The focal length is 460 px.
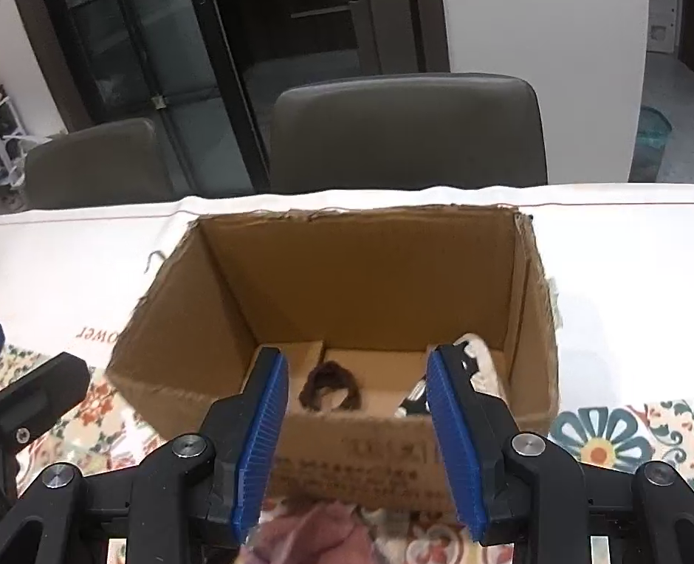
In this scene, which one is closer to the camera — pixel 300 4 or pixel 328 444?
pixel 328 444

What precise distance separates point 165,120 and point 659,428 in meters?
1.80

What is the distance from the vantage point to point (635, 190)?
46.2 cm

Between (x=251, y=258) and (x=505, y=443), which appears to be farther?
(x=251, y=258)

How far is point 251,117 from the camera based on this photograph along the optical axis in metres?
1.55

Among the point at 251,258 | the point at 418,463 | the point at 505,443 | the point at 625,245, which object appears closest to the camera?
the point at 505,443

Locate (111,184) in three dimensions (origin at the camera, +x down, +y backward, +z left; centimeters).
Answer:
(-15.6, -67.7, 39.5)

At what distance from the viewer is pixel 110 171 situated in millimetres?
668

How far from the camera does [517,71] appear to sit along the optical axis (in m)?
1.11

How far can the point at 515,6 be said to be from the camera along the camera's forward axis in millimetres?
972

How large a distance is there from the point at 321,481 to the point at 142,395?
0.374ft

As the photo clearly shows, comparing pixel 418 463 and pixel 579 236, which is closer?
pixel 418 463

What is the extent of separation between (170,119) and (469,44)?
1.17 meters

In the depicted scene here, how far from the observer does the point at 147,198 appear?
2.194 ft

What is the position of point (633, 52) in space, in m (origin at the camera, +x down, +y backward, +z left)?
(-0.618, -0.962, -0.799)

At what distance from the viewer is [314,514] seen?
26.3 centimetres

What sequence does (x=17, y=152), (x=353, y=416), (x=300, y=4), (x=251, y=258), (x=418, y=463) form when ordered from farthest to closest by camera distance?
(x=300, y=4) > (x=17, y=152) > (x=251, y=258) > (x=418, y=463) > (x=353, y=416)

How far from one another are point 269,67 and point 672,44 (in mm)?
3035

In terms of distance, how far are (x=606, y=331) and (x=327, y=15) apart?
312.9cm

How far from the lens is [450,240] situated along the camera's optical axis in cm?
28.6

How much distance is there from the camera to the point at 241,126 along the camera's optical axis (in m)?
1.55

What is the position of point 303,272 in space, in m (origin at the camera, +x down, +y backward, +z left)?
(-0.007, -0.332, 0.032)

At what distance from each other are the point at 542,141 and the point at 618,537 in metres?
0.53
